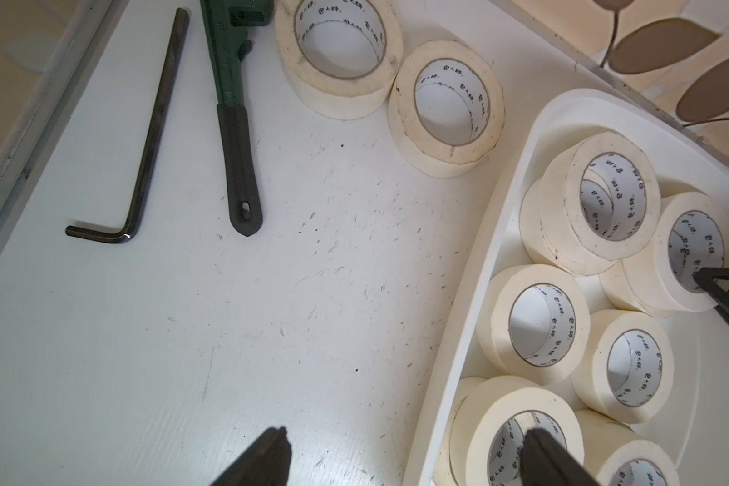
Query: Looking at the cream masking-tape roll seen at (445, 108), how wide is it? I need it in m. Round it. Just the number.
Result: 0.12
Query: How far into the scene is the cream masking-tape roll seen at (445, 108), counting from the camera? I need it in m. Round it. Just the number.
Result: 0.33
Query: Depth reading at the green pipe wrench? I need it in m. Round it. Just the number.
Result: 0.27
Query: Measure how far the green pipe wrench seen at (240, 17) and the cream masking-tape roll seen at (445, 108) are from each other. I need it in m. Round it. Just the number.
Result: 0.21
